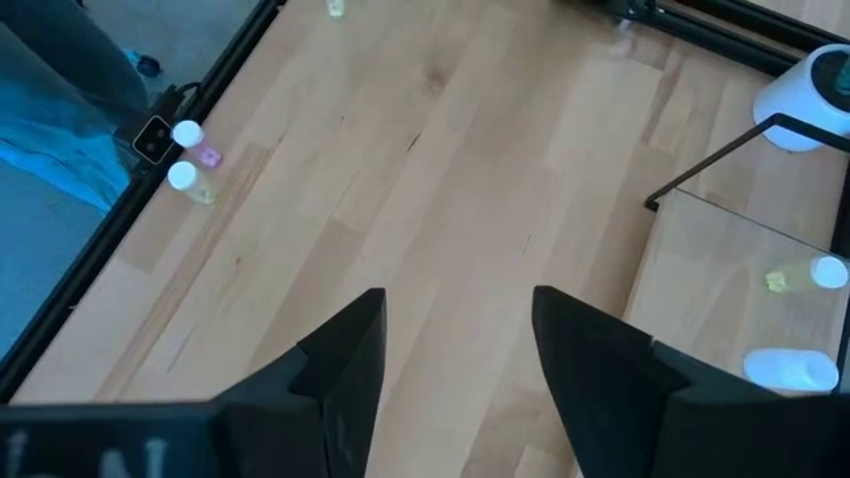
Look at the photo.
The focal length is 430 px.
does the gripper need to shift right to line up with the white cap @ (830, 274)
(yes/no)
Yes
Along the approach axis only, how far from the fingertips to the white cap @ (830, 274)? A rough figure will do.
~9 in
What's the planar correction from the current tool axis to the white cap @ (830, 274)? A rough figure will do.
Right by 13 in and down by 4 in
